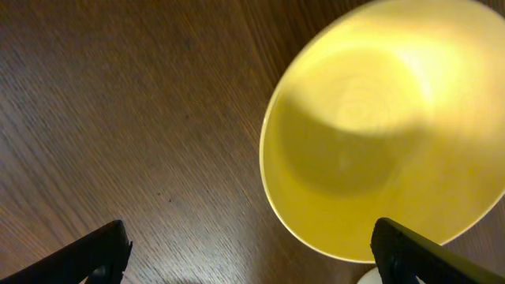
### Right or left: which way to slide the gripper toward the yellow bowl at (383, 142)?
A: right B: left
A

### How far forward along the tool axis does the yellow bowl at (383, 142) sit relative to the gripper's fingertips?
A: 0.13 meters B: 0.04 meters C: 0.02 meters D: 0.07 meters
D

